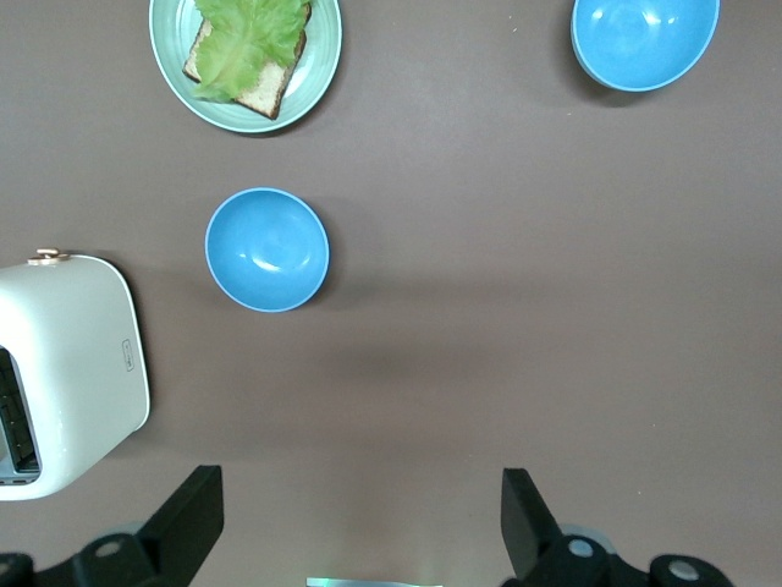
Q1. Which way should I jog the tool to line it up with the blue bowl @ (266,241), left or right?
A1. The lateral correction needed for the blue bowl @ (266,241) is to the left.

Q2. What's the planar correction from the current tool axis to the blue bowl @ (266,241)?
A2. The in-plane displacement from the gripper axis to the blue bowl @ (266,241) amounts to 14.0 centimetres left and 9.4 centimetres up.

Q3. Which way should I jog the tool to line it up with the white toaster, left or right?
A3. The lateral correction needed for the white toaster is to the left.

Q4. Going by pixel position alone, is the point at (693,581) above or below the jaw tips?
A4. The point at (693,581) appears below the jaw tips in the picture.

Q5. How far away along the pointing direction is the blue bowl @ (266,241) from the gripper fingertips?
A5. Moving straight along its axis, the tool tip reaches the level of the blue bowl @ (266,241) after 40.0 centimetres.

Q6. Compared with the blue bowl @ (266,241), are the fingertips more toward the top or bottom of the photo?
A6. The fingertips are closer to the bottom edge than the blue bowl @ (266,241).

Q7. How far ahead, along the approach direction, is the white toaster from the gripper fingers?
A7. Looking down the gripper's axis, the fingertips are behind the white toaster by 29.5 centimetres.

